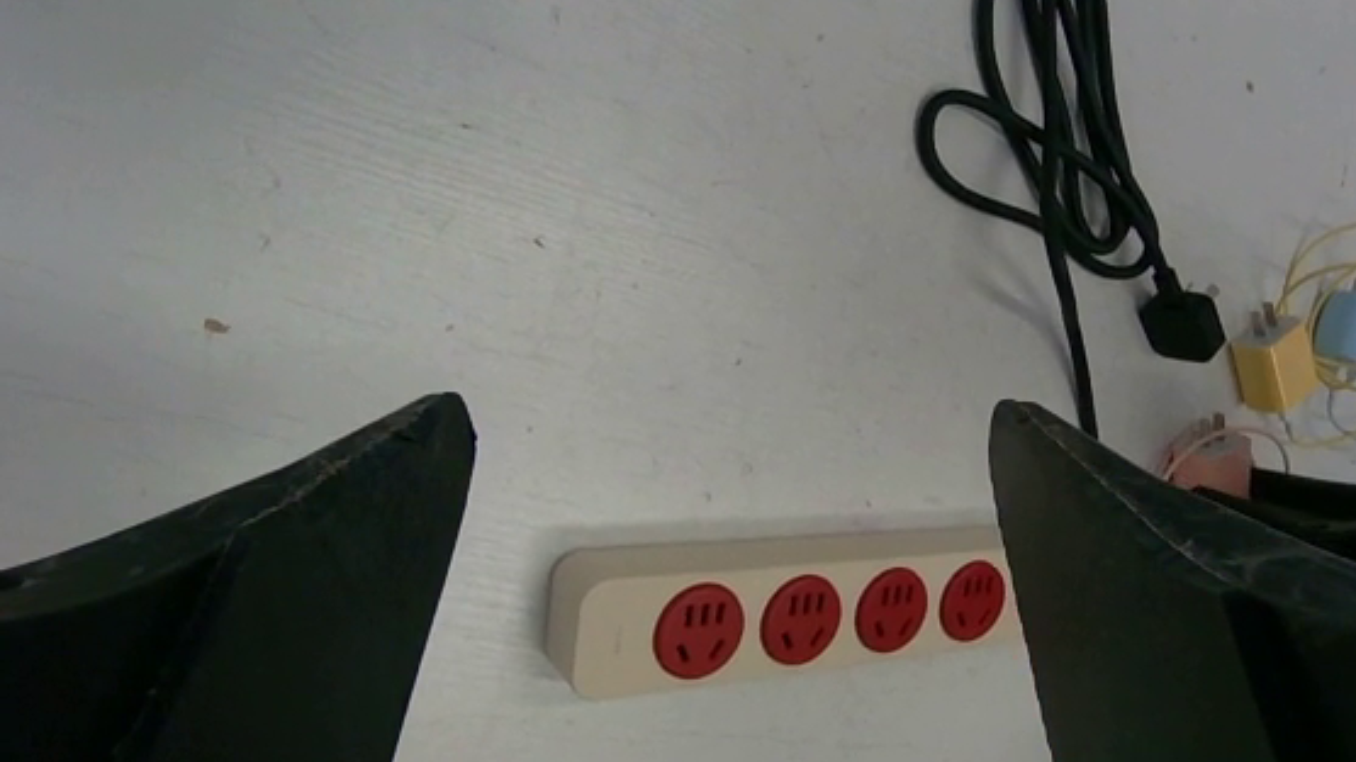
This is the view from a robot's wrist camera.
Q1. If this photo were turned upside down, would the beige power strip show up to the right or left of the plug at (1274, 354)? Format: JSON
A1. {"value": "right"}

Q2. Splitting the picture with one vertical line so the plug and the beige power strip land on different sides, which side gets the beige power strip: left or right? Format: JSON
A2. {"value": "left"}

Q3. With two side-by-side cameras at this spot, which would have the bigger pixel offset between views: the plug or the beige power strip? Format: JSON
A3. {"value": "the beige power strip"}

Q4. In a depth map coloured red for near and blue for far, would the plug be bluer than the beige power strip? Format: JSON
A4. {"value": "yes"}

